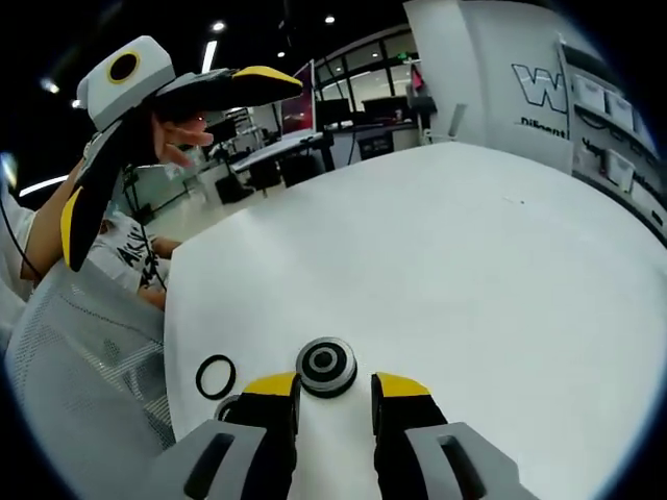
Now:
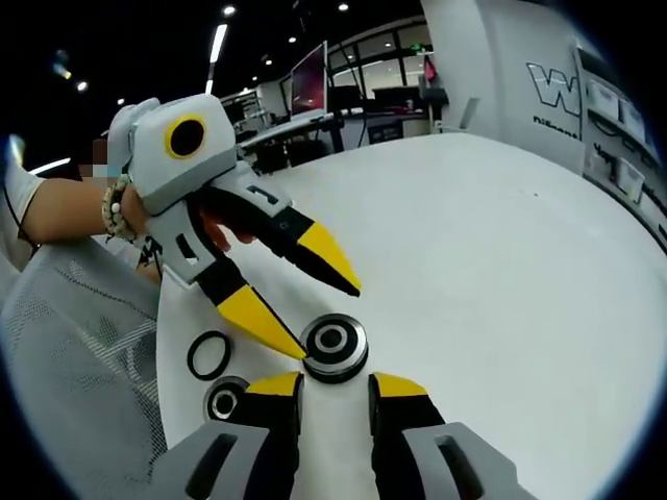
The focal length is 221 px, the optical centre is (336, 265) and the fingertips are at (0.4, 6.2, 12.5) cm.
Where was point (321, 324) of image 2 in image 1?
[314, 347]
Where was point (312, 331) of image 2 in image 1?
[306, 354]
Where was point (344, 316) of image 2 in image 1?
[335, 338]
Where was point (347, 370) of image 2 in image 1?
[338, 386]
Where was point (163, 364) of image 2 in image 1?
[172, 385]
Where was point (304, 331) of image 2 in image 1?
[300, 354]
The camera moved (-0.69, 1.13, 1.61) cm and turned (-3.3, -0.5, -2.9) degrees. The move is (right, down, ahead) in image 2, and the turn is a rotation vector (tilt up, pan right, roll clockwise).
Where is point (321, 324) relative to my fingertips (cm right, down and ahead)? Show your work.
Match in image 1: (314, 347)
Lens distortion: small
Without the rotation = (314, 347) rotated by (3.3, 0.5, 2.9) degrees = (313, 332)
Disparity in x = 313 − 321 = -8 px, too small to triangulate
Depth ≈ 13.5 cm
Right of the camera = (x − centre x) × depth / focal length = (321 − 336) × 13.5 / 221 = -0.9 cm
Down from the camera = (y − centre y) × depth / focal length = (324 − 265) × 13.5 / 221 = 3.6 cm
From the fingertips = (right, down, depth) − fingertips = (-0.9, 3.6, 13.5) − (0.4, 6.2, 12.5) = (-1.3, -2.6, 1.0) cm
Between the fingers? no
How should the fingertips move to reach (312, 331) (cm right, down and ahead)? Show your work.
Match in image 1: (306, 354)
Lens distortion: small
Without the rotation = (306, 354) rotated by (3.3, 0.5, 2.9) degrees = (305, 338)
Disparity in x = 305 − 312 = -7 px, too small to triangulate
Depth ≈ 13.2 cm
Right of the camera ≈ -1.5 cm
Down from the camera ≈ 4.1 cm
From the fingertips = (right, down, depth) − fingertips = (-1.5, 4.1, 13.2) − (0.4, 6.2, 12.5) = (-1.9, -2.1, 0.7) cm
Between the fingers? no
